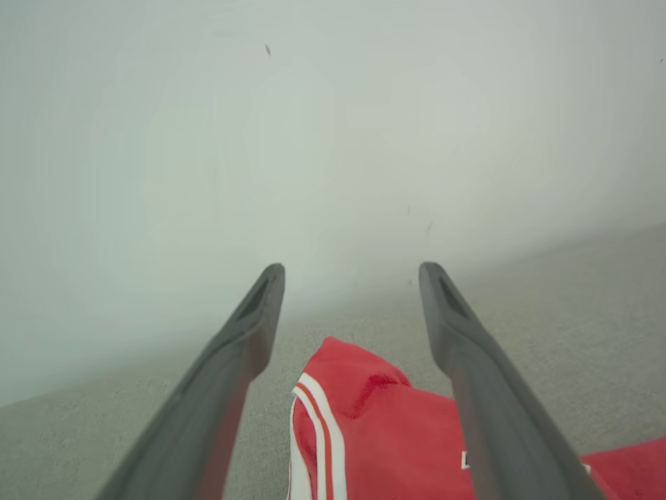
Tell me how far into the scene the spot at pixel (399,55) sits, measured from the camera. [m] I'd say 0.372 m.
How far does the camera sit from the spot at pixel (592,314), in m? The spot at pixel (592,314) sits about 0.312 m away.
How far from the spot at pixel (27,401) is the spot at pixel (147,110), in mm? approx 295 mm
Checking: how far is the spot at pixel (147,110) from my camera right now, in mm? Maybe 343 mm.
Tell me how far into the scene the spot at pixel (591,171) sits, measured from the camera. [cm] Somewhere near 50.4 cm.
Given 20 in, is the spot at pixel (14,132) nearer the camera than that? Yes
